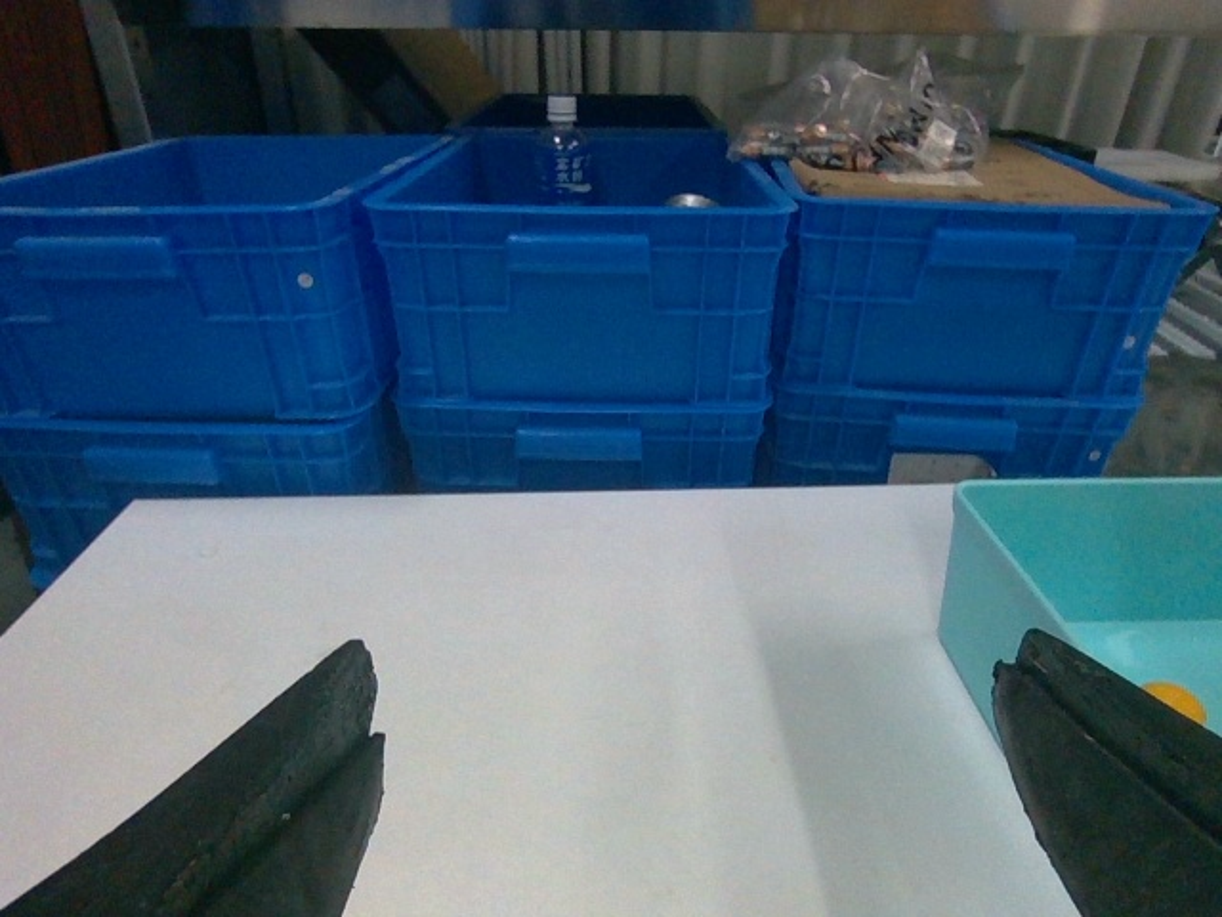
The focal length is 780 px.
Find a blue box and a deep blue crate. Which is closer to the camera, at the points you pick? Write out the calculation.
Blue box: pixel (1041, 533), depth ≈ 44.1 cm
Deep blue crate: pixel (957, 297), depth ≈ 61.9 cm
Depths: 44.1 < 61.9
Answer: blue box
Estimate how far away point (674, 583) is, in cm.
51.3
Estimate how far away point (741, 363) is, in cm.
61.8
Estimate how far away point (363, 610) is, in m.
0.490
